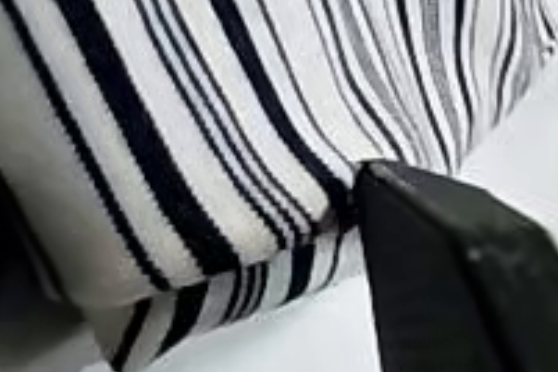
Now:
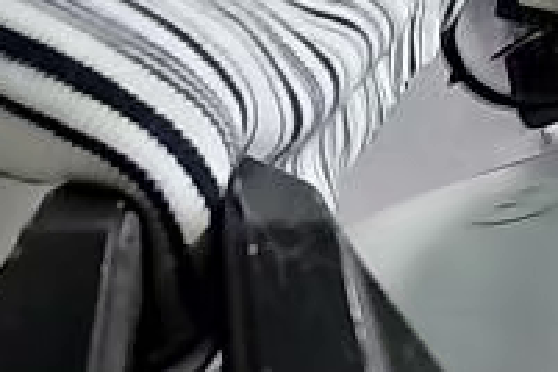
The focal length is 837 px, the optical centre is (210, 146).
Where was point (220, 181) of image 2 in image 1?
moved
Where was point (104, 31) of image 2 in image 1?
moved
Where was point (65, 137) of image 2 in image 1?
moved
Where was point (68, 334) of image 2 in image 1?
on the gripper
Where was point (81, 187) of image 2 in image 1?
on the gripper
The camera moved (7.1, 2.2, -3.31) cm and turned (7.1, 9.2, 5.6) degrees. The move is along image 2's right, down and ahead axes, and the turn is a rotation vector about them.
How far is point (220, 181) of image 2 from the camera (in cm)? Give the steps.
In image 1: it moved, so can't triangulate
Estimated depth ≈ 8.2 cm
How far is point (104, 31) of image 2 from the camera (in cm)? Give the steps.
In image 1: it moved, so can't triangulate
Estimated depth ≈ 9.0 cm
